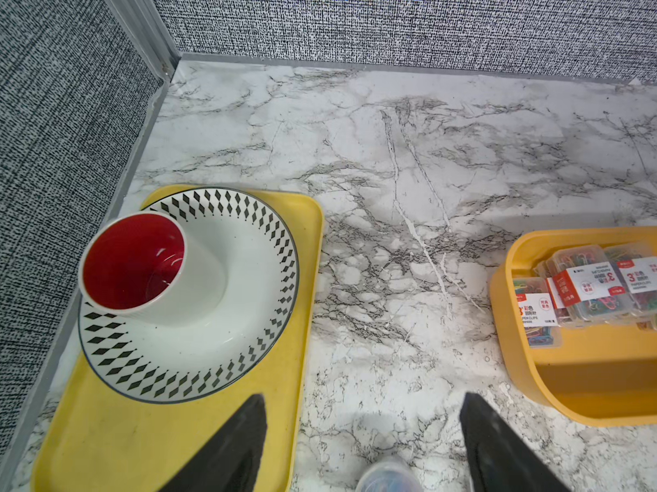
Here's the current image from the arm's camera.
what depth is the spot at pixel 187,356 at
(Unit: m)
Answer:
0.284 m
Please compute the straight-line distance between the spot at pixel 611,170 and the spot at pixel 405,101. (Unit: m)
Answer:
0.303 m
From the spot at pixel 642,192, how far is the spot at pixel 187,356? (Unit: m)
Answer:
0.585 m
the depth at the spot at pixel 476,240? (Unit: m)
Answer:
0.317 m
